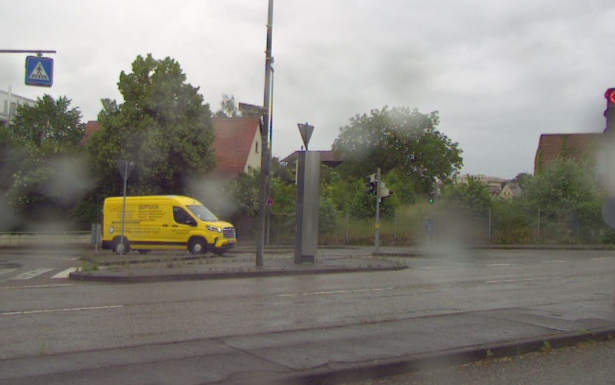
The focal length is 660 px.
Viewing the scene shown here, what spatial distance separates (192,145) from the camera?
38.2m

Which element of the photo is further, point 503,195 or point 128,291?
point 503,195

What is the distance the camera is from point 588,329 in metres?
8.35

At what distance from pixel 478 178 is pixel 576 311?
29948 millimetres

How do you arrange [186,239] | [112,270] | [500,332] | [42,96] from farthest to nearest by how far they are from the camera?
[42,96] > [186,239] > [112,270] > [500,332]

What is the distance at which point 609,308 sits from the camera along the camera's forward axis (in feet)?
32.2

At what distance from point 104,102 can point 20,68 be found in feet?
71.5

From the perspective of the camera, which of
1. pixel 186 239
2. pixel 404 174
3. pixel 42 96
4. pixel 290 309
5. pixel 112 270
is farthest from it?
pixel 404 174

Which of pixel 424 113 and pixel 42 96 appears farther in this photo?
pixel 424 113

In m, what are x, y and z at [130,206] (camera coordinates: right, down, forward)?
(-7.47, 0.58, 26.91)

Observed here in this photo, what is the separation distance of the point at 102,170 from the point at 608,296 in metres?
36.0

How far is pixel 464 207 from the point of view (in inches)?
1507

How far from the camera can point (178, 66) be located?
130 ft

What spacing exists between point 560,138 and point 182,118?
4856cm

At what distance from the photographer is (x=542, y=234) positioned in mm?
37378

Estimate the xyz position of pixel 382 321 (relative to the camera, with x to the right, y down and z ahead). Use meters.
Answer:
(0.85, 1.47, 8.05)

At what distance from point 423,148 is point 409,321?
241ft

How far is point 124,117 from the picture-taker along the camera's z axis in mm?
37413

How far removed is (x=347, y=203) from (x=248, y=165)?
11.8 m

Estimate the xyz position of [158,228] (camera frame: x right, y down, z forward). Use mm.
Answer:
(-6151, 1417, 26404)

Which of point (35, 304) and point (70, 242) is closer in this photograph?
point (35, 304)

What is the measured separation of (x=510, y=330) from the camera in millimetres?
7711

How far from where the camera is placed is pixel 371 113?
79419 mm
